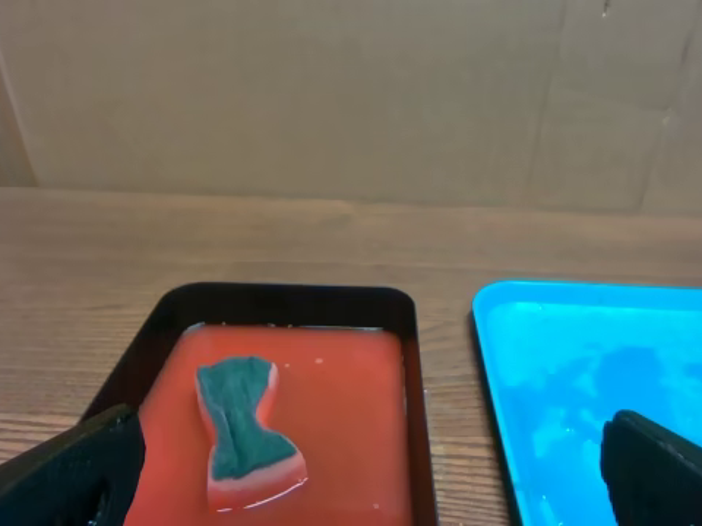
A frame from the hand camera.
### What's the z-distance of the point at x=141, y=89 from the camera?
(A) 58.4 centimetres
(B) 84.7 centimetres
(A) 58.4 centimetres

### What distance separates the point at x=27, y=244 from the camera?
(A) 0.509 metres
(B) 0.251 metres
(A) 0.509 metres

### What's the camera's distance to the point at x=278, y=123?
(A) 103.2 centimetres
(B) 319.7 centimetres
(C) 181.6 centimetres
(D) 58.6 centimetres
(D) 58.6 centimetres

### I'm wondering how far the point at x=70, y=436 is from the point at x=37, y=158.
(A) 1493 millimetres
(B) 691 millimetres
(B) 691 millimetres

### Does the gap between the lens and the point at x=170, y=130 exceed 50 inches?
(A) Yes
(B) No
(B) No

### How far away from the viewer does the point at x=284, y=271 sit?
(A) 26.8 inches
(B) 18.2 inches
(B) 18.2 inches

